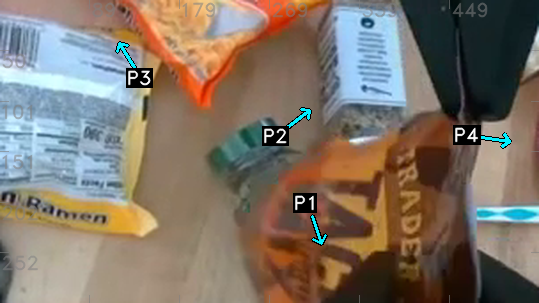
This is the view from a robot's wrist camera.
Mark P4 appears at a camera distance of 39 cm.
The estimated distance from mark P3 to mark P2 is 12 cm.
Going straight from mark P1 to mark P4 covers 31 cm.
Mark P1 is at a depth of 12 cm.
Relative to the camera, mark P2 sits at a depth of 37 cm.
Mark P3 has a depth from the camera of 34 cm.
